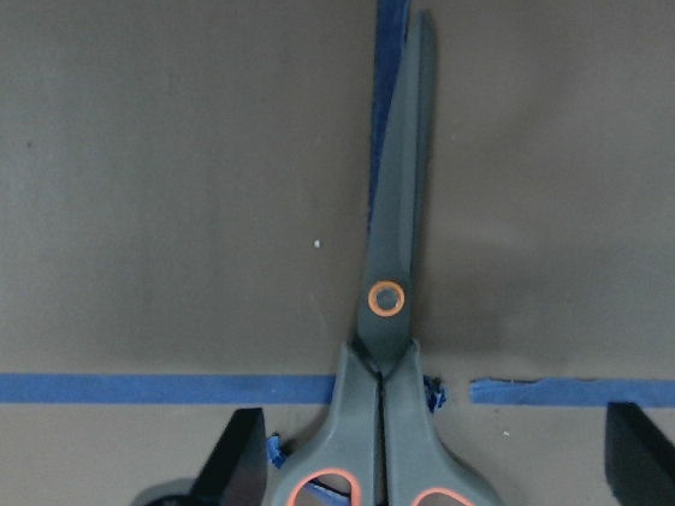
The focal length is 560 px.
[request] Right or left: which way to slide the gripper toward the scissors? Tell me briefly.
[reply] Should be left.
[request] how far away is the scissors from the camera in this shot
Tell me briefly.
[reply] Depth: 0.177 m.
